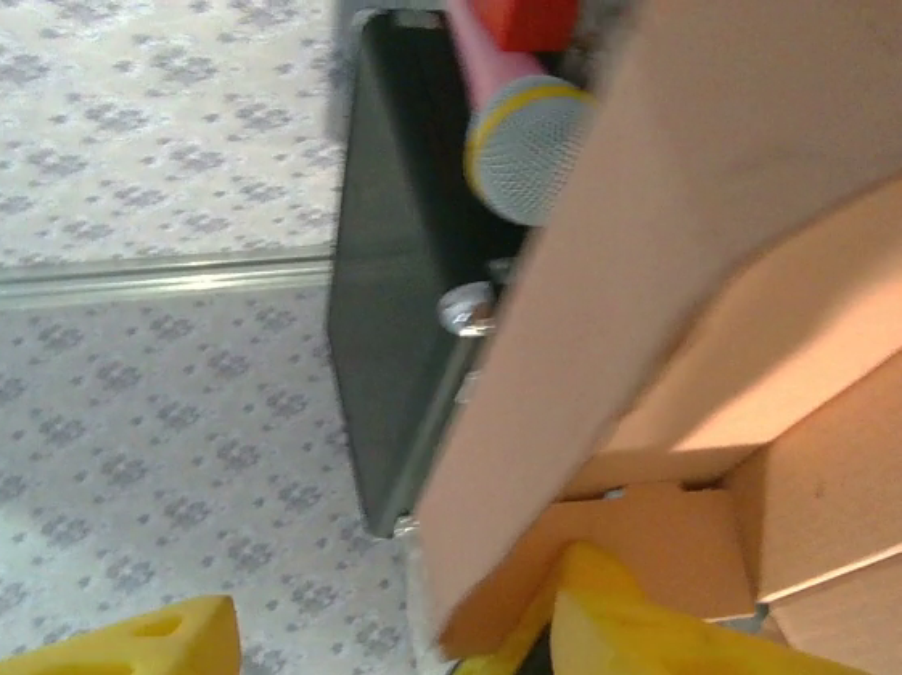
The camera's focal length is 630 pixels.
In this picture, the red block is left of the gripper or right? Format: JSON Answer: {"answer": "right"}
Tell me how much farther the gripper must advance to line up with the pink microphone near column 521, row 137. Use inches. Roughly is fine. Format: JSON Answer: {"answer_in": 7}
Camera view: the pink microphone near column 521, row 137 left or right of the gripper? Format: JSON Answer: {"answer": "right"}
Let me know the depth of the red block. Use inches. Roughly is fine. Format: JSON Answer: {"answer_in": 10}
